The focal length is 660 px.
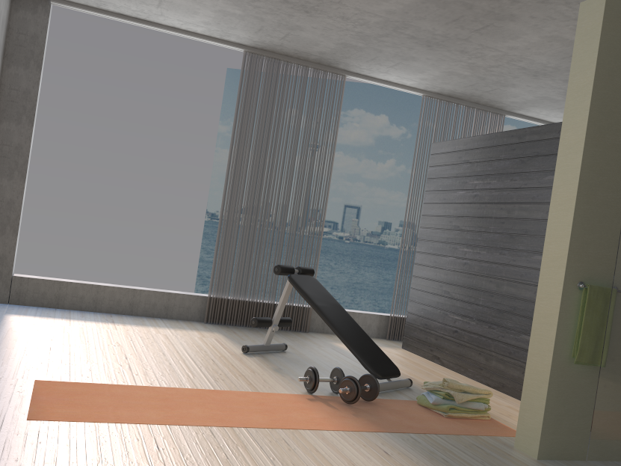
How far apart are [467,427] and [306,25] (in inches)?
139

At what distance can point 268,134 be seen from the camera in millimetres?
6749

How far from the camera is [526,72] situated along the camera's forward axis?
5998mm

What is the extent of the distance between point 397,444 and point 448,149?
3764 millimetres

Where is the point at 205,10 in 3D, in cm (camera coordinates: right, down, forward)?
(-89, -188, 567)

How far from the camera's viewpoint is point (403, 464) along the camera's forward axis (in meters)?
3.10

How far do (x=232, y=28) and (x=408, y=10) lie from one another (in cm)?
183

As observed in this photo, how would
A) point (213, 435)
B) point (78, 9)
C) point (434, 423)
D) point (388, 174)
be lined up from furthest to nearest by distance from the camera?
point (388, 174), point (78, 9), point (434, 423), point (213, 435)

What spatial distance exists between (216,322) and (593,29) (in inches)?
173

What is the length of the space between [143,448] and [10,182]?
3981 millimetres

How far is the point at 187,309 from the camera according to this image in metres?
6.60

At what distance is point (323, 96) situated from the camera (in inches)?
271

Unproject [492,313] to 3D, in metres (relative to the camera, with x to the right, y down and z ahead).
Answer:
(1.51, 0.67, 5.47)

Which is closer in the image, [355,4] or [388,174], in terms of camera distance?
[355,4]

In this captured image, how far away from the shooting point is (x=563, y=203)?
3.59 meters

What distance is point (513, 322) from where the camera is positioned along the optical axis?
5.20 m

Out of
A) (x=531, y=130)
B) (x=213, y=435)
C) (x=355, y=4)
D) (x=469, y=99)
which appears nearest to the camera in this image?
(x=213, y=435)

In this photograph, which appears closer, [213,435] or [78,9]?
[213,435]

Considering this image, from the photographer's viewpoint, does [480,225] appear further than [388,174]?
No

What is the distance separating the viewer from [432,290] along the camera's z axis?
21.0ft

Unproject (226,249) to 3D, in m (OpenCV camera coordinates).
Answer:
(-0.84, 0.17, 6.64)

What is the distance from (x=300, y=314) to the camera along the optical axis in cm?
692

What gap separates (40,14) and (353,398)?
4471mm
